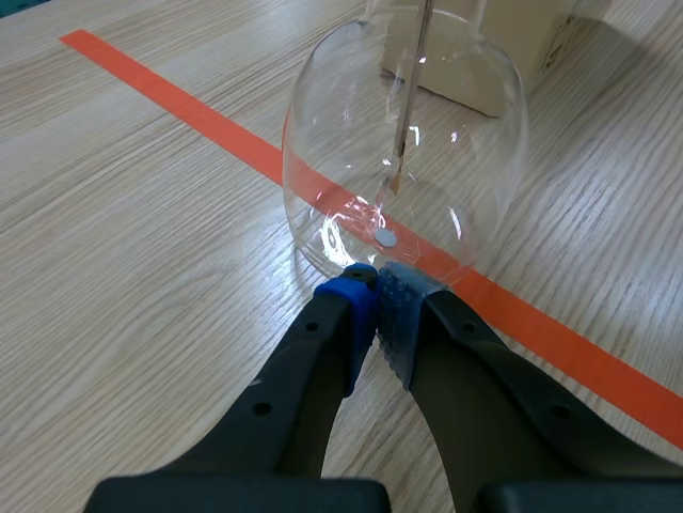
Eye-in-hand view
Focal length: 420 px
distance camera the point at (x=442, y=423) In this image, the depth of the point at (x=442, y=423) is roughly 0.095 m.
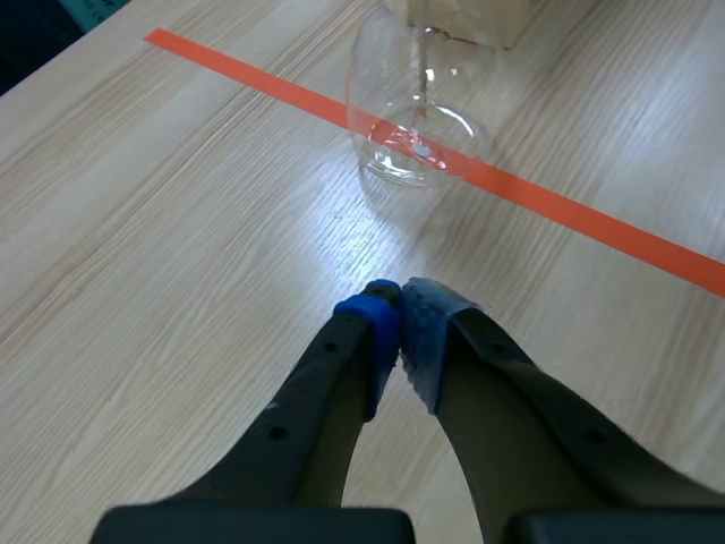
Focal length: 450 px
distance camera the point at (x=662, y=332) In this image, the depth of the point at (x=662, y=332) is roughly 0.231 m.
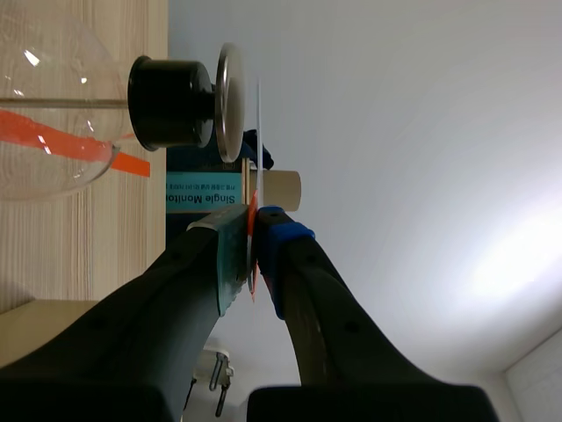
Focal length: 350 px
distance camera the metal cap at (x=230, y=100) In this image, the depth of the metal cap at (x=230, y=100) is roughly 0.133 m.
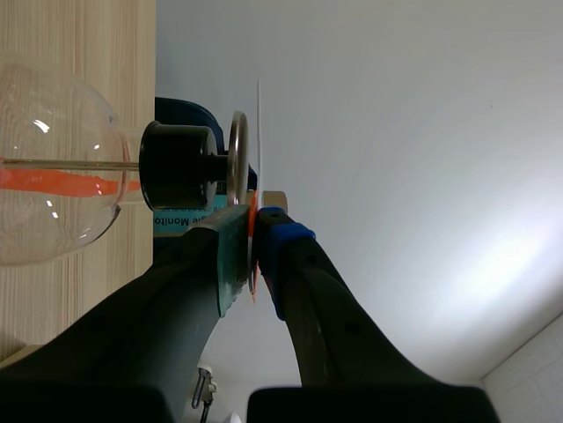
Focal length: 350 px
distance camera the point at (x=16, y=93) In this image, the depth of the point at (x=16, y=93) is roughly 0.221 m.
